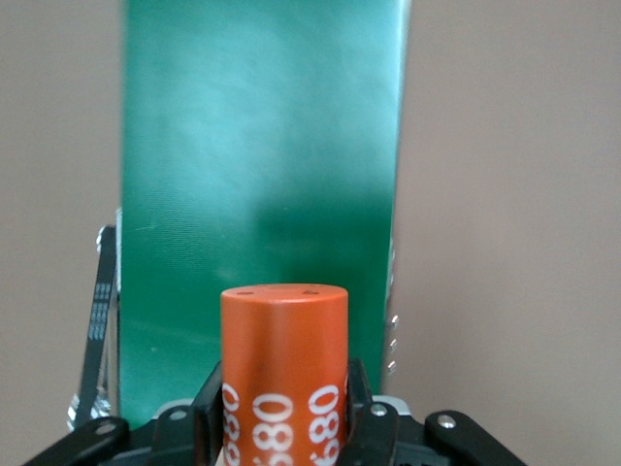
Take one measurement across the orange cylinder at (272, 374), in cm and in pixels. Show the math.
True size ≈ 4.2 cm
Edge pixels: (222, 374), (347, 374)
Size in the image = 347 - 222 = 125 px
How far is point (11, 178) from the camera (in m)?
0.26
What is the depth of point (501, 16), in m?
0.26
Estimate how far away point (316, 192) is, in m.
0.20
